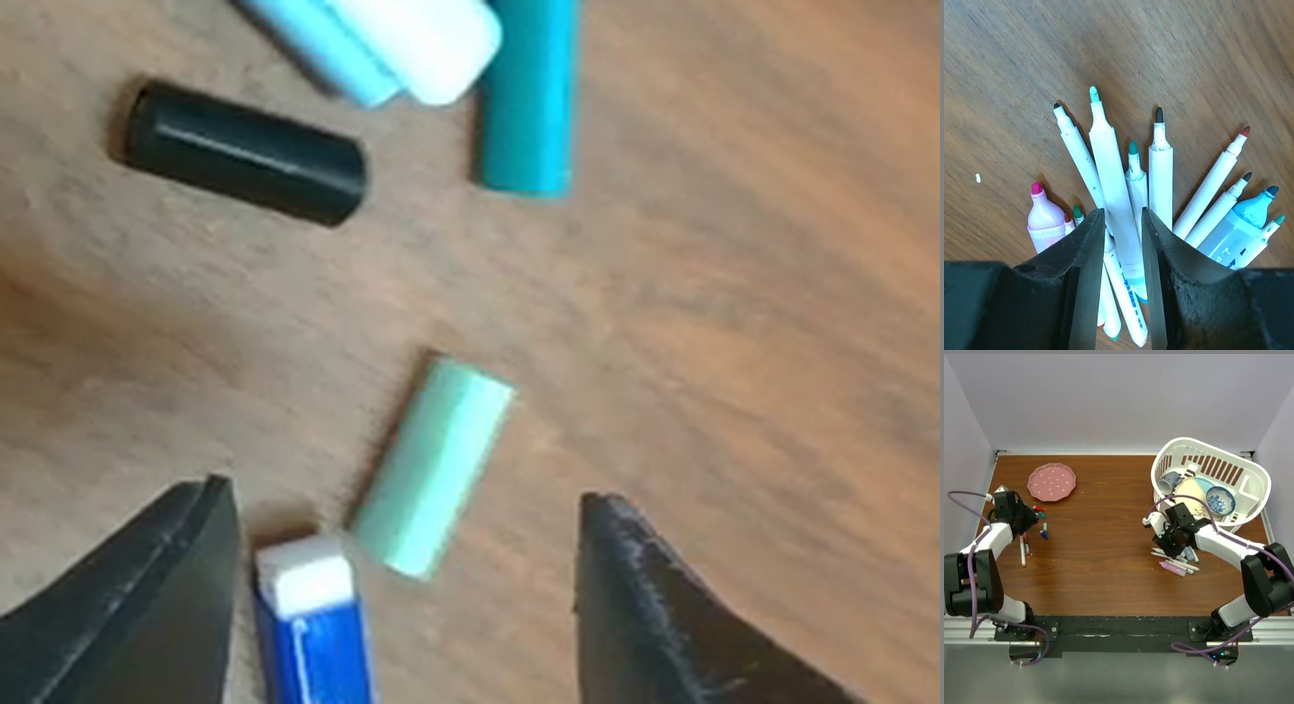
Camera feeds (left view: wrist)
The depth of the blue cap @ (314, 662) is eight inches.
